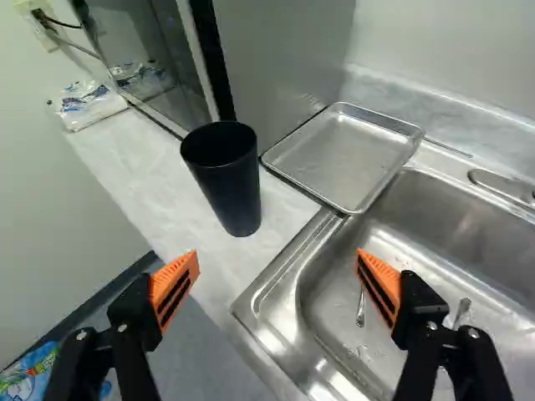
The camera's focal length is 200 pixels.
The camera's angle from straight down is 37°.
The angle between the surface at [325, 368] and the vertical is 88°.
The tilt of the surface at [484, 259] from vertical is 11°.
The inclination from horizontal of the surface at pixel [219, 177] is 87°.
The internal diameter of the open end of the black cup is 8 centimeters.
